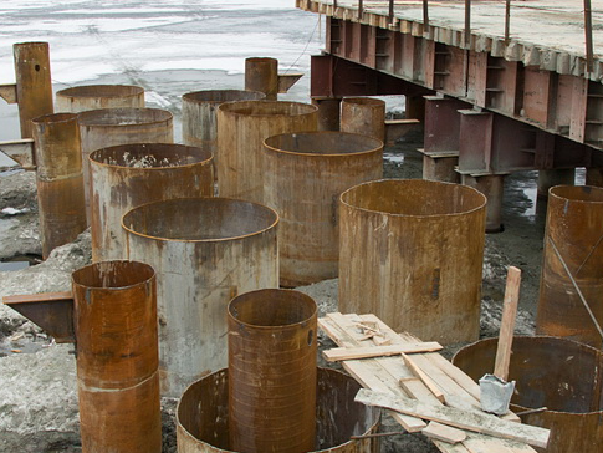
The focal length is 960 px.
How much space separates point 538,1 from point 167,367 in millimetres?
12924

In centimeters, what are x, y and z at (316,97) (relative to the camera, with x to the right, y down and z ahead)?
(29, -248, 1851)

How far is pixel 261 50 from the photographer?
94.1ft

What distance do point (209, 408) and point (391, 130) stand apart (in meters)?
8.53

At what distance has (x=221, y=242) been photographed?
8301 mm

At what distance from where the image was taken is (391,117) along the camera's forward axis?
20.8 metres

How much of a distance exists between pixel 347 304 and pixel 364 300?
0.36m

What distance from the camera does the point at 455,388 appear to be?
636cm

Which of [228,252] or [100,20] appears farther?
[100,20]

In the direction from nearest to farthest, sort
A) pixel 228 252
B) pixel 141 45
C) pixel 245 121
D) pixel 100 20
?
1. pixel 228 252
2. pixel 245 121
3. pixel 141 45
4. pixel 100 20

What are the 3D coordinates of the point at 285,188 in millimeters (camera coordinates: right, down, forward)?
(-185, -436, 11064)

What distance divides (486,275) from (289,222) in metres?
2.43

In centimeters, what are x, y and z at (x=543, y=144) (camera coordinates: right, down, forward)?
(324, -109, 1273)

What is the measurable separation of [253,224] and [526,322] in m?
3.05

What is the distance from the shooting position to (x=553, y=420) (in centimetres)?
645

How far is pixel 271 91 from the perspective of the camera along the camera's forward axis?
58.4ft

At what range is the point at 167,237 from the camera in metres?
10.1

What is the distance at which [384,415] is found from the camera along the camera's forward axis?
271 inches

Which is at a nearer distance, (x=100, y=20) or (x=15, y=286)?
(x=15, y=286)

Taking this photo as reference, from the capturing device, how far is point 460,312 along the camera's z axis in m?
9.13

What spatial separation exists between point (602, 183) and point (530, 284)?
2.73 meters

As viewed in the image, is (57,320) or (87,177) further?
(87,177)

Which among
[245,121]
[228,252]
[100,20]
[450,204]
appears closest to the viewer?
[228,252]
